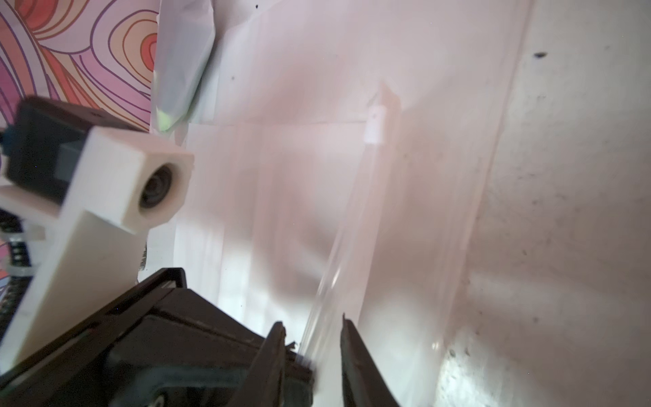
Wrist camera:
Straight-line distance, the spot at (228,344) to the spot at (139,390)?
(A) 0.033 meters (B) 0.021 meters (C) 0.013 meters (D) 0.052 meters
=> A
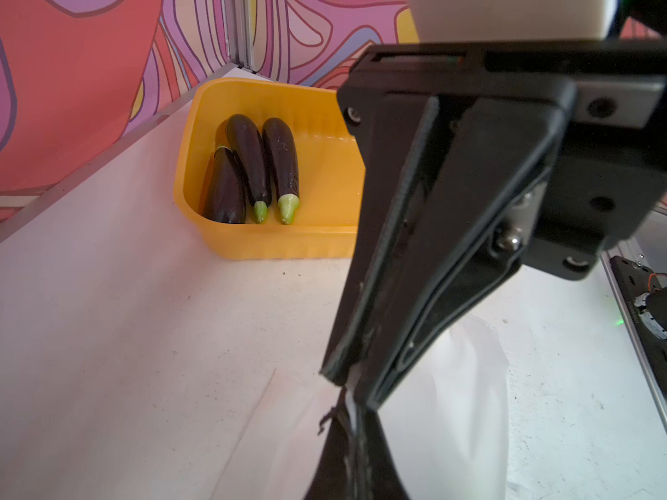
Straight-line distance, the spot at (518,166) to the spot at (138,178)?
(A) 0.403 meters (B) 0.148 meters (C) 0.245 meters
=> A
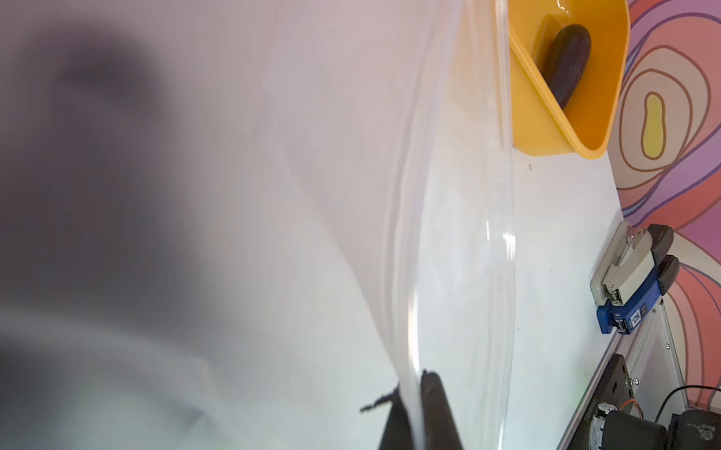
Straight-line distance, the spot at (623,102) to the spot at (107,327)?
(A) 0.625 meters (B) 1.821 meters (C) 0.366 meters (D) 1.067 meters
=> A
